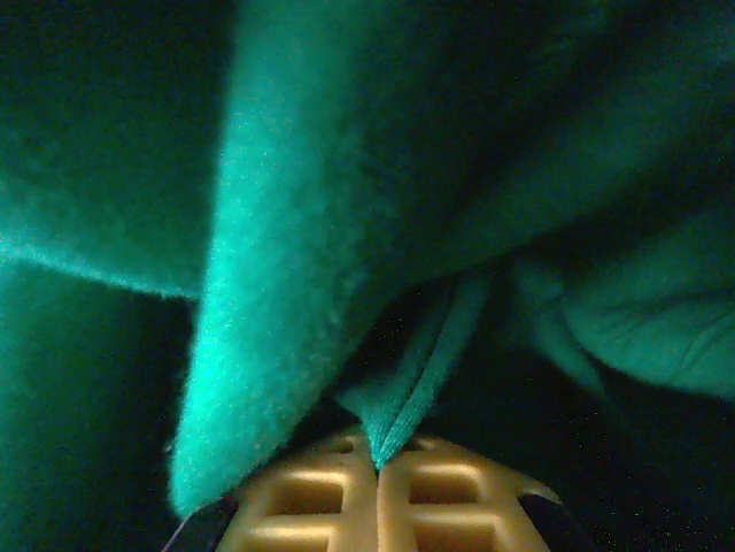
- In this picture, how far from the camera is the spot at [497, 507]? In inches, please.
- approximately 2.4 inches
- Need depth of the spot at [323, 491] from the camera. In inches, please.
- approximately 2.9 inches
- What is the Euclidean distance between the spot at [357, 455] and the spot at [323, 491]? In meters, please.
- approximately 0.008 meters
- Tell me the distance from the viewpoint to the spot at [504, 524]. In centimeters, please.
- approximately 5.7 centimeters
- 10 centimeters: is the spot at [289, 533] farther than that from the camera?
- no
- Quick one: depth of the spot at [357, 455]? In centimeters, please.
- approximately 7.7 centimeters
